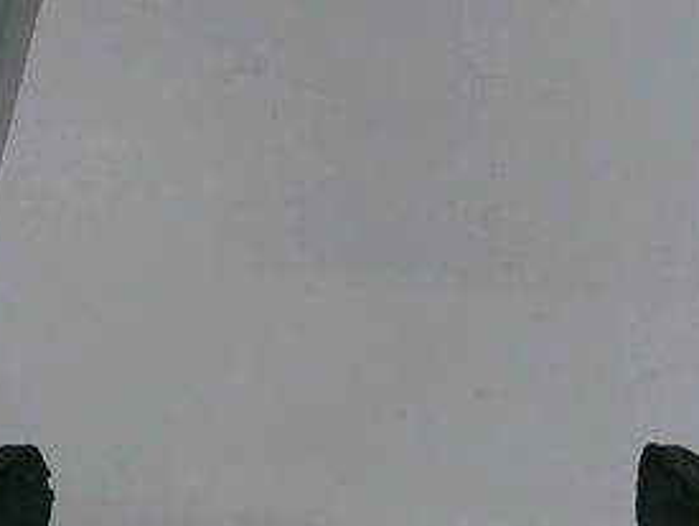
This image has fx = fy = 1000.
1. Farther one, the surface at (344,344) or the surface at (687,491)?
surface at (344,344)
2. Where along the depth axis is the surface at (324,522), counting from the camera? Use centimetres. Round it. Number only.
37
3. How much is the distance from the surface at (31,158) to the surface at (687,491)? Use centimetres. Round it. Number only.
40
